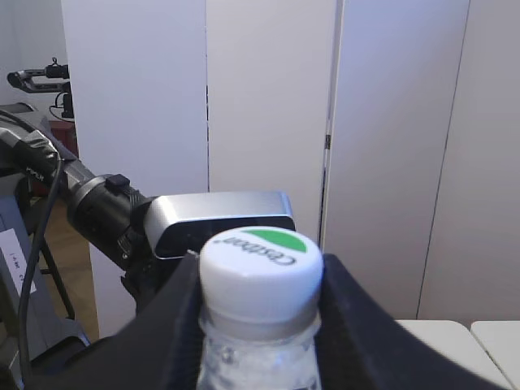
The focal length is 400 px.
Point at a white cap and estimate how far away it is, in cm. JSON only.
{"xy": [261, 271], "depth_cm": 9.4}
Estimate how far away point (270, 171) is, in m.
1.39
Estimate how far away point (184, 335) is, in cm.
7.6
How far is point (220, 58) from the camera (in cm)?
129.4
